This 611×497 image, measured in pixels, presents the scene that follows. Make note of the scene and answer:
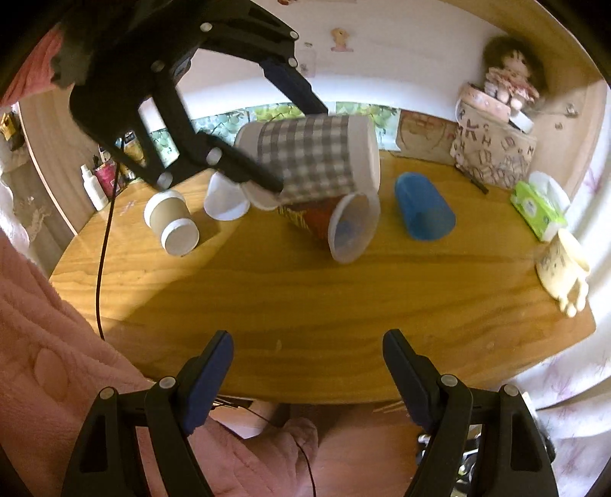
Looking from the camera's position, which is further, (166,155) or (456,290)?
(166,155)

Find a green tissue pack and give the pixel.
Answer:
(537, 208)

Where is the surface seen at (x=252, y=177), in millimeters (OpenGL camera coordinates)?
(-29, 47, -113)

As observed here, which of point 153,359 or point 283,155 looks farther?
point 153,359

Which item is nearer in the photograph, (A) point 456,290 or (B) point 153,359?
(B) point 153,359

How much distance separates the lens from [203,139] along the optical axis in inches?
3.54

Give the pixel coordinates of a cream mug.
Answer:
[563,268]

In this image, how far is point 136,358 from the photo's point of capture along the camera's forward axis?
20.1 centimetres

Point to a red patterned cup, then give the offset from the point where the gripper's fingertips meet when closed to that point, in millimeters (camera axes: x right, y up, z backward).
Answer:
(328, 224), offset (18, 80, -98)

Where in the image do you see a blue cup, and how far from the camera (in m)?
(424, 207), 0.256 m

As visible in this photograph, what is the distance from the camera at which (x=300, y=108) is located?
12.7 centimetres

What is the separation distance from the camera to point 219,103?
42.6 centimetres

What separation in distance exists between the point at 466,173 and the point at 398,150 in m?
0.167

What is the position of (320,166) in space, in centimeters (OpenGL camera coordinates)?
(0.6, 5.4, -11.7)

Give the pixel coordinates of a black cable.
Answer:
[104, 245]

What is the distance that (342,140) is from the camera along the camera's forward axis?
10.9 cm

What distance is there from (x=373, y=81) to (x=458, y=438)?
22.90 inches

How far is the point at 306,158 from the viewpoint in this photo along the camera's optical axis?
4.60 inches

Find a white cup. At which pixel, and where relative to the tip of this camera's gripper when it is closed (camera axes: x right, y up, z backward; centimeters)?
[225,201], offset (-11.8, 13.2, -17.9)

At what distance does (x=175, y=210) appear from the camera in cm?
27.0

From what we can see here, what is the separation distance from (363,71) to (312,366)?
1.815 ft

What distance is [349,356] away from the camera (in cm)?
20.7

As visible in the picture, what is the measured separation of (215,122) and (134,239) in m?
0.345
